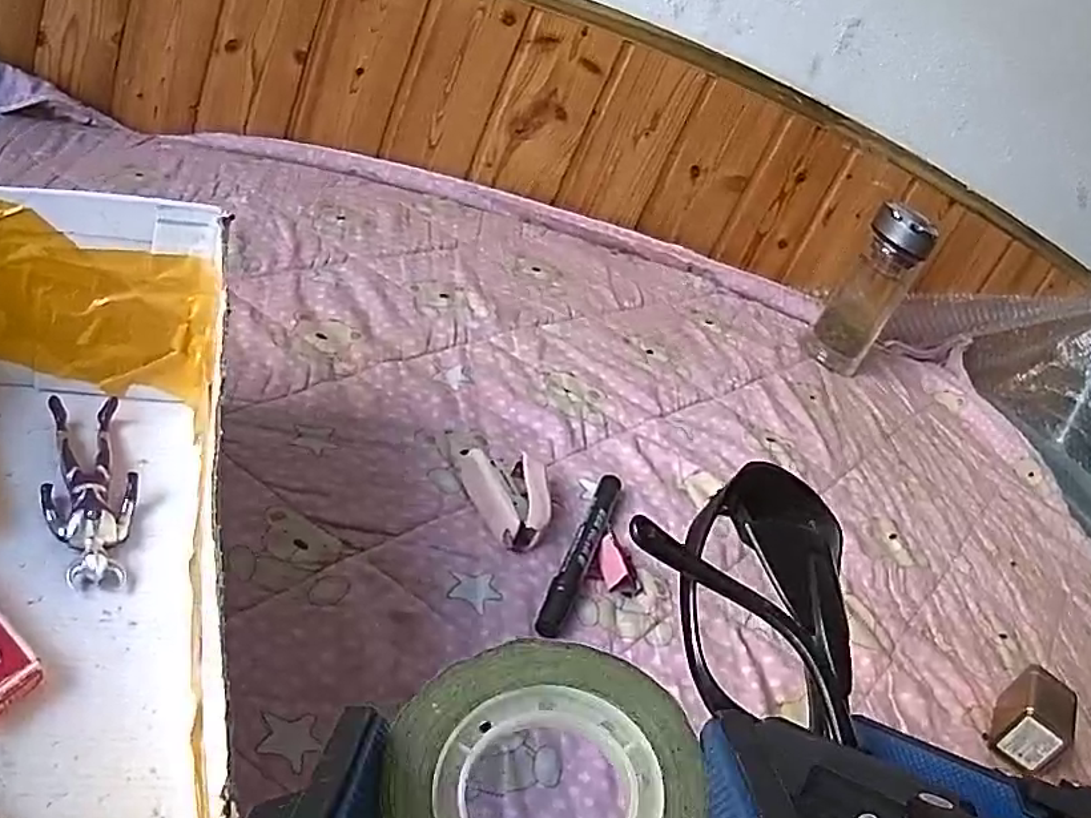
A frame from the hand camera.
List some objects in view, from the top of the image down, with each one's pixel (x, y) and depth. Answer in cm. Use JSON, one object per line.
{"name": "glass jar", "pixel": [856, 314], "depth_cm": 78.7}
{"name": "toy action figure", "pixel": [84, 520], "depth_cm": 32.4}
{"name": "black marker pen", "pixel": [555, 609], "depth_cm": 40.3}

